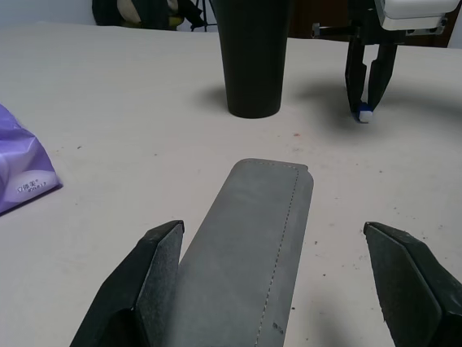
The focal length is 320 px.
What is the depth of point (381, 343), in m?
0.15
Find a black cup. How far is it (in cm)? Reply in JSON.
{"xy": [253, 26], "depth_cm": 29.6}
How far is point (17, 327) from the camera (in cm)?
15.7
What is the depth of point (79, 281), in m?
0.18
